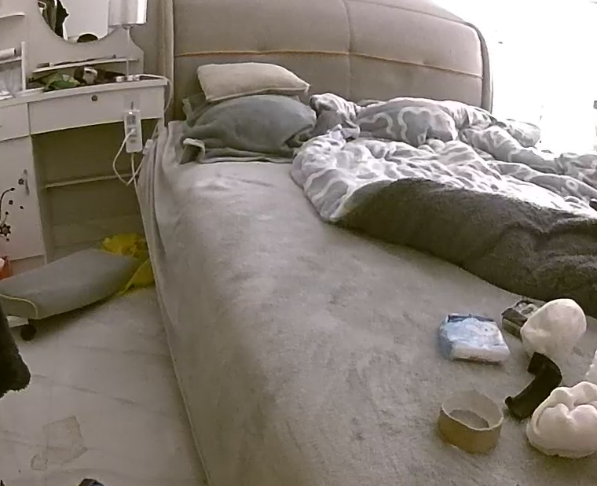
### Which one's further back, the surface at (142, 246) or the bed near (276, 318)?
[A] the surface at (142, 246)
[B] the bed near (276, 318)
A

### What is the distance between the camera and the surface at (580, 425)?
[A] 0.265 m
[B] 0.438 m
A

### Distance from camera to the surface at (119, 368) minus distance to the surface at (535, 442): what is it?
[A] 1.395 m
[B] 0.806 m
B

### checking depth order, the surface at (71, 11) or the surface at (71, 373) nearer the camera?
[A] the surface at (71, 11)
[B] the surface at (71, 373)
B

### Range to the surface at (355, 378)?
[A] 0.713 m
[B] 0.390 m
B

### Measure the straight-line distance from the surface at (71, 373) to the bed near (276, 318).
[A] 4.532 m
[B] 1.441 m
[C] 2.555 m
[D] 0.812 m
D

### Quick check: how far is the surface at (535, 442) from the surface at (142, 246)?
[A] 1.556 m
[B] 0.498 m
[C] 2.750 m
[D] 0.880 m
A

